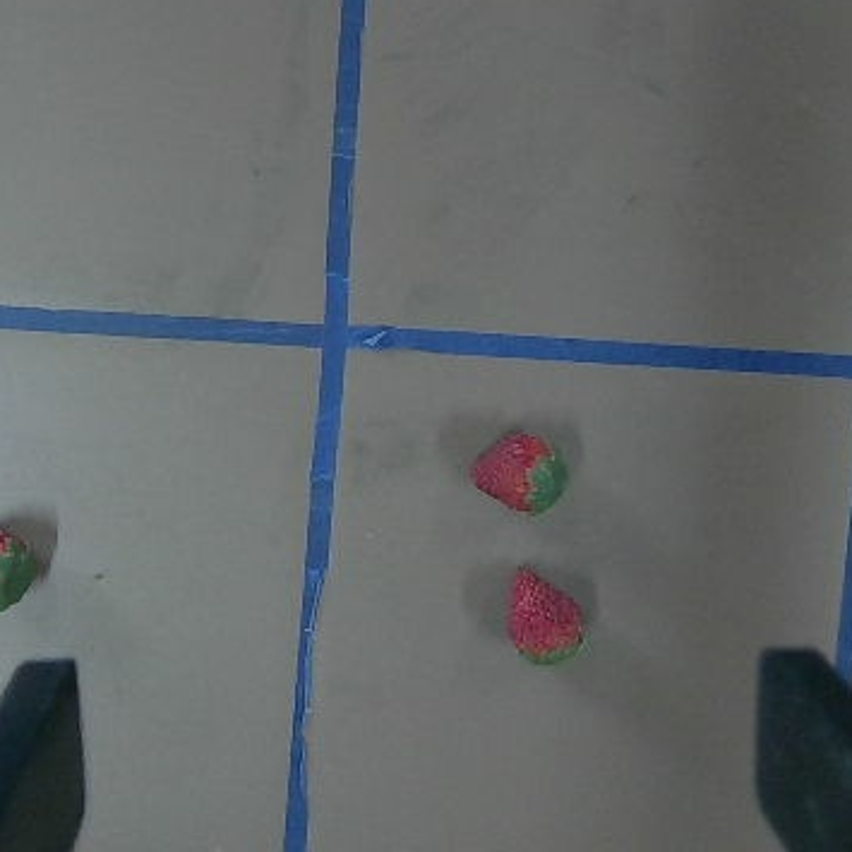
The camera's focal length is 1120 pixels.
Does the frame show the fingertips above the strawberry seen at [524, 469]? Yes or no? no
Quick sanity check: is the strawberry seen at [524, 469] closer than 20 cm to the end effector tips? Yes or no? no
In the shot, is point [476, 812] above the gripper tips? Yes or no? no
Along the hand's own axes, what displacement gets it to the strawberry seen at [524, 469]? right: 6.5 cm / down: 5.0 cm / forward: 29.2 cm
